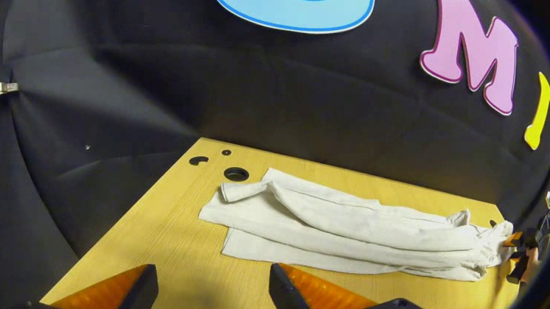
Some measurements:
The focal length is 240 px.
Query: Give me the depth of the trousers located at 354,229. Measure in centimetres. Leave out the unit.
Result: 39.4
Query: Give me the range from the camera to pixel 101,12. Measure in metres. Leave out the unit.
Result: 0.328
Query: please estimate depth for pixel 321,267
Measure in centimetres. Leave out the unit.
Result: 30.7
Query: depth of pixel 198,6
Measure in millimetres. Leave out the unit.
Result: 344
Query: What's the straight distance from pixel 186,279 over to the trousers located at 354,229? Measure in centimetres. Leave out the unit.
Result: 29.7
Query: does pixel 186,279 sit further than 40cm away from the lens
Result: no
